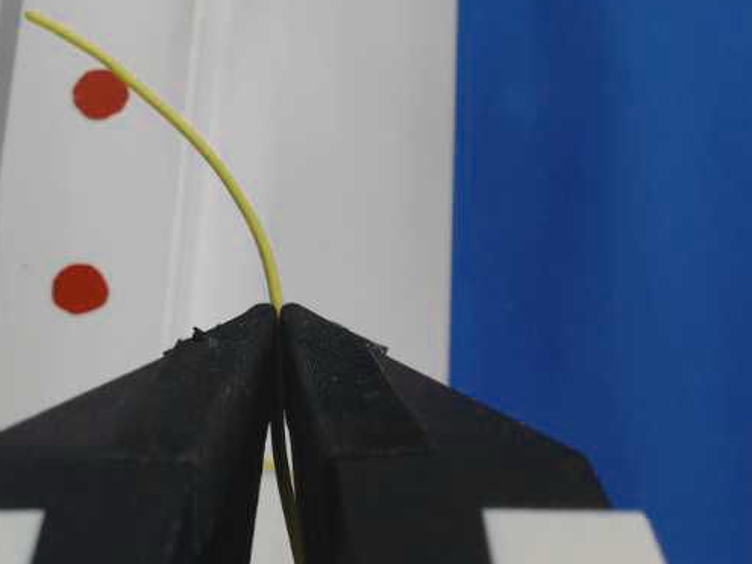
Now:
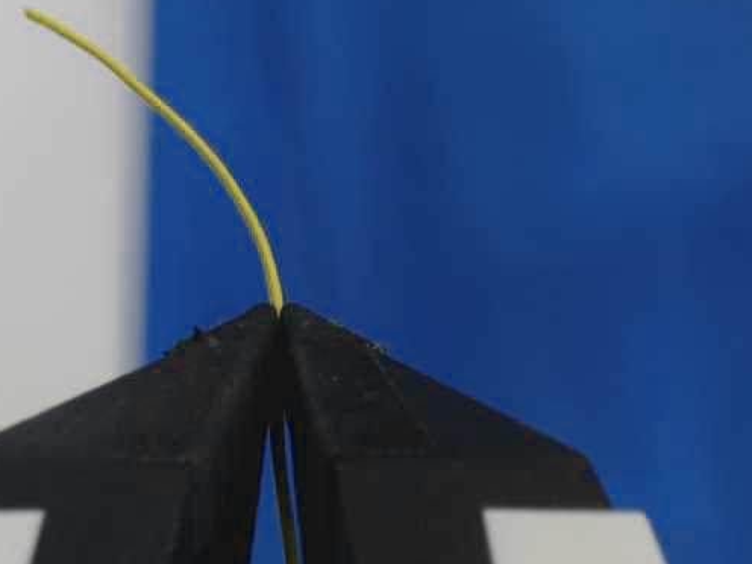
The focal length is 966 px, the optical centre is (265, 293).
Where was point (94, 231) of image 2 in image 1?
[415, 204]
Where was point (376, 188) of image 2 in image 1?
[721, 185]
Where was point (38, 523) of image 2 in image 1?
on the gripper
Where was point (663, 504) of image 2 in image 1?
out of view
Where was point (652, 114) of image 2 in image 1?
out of view
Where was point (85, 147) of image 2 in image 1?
[411, 112]
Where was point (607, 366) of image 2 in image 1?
out of view
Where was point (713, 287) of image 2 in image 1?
out of view
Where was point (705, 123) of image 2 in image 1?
out of view
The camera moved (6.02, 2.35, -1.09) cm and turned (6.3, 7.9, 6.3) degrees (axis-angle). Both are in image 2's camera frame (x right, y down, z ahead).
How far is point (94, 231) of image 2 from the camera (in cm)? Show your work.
Match in image 1: (415, 204)
Lens distortion: small
Corrected for the turn = (415, 204) rotated by (-6.3, -7.9, -6.3) degrees = (276, 302)
Disparity in x = 276 - 94 = 182 px
Pixels from centre = 276 - 265 = 11 px
Depth = (focal length * move right - pixels from centre * move ahead) / disparity = (966 * 6.02 - 11 * (-1.09)) / 182 = (5815.32 - (-11.99)) / 182 = 5827.31 / 182 = 32.0 cm
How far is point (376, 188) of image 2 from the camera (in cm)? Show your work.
Match in image 1: (721, 185)
Lens distortion: small
Corrected for the turn = (721, 185) rotated by (-6.3, -7.9, -6.3) degrees = (556, 255)
Disparity in x = 556 - 376 = 180 px
Pixels from centre = 556 - 265 = 291 px
Depth = (focal length * move right - pixels from centre * move ahead) / disparity = (966 * 6.02 - 291 * (-1.09)) / 180 = (5815.32 - (-317.19)) / 180 = 6132.51 / 180 = 34.1 cm
